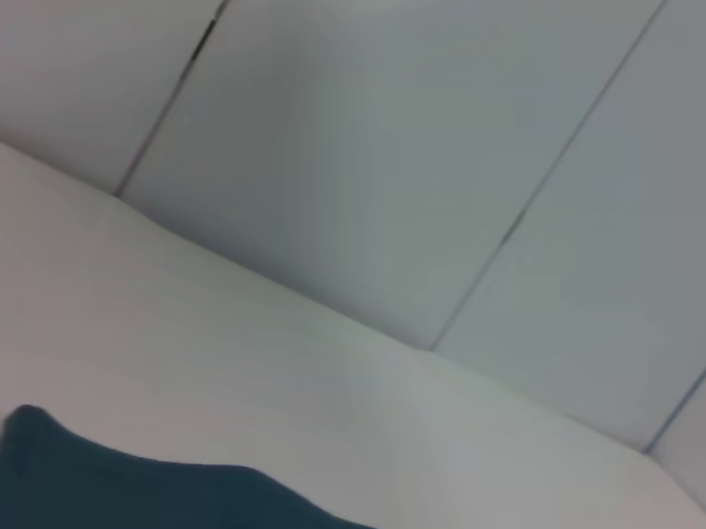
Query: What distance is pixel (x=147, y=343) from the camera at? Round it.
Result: Approximately 0.60 meters
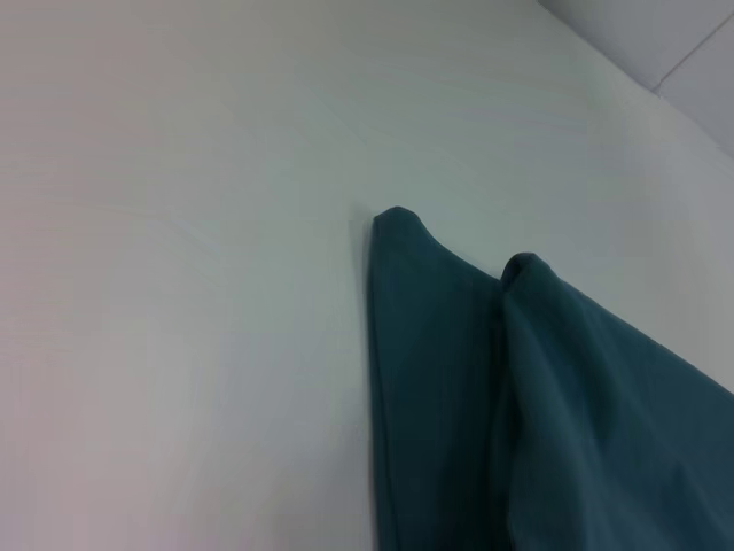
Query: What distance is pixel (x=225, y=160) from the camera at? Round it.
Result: Approximately 0.28 meters
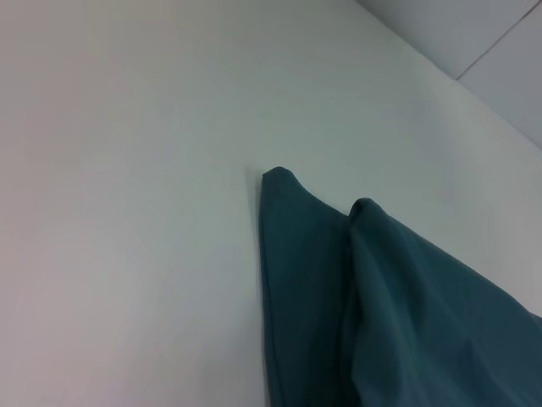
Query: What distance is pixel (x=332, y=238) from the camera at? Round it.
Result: Approximately 0.35 meters
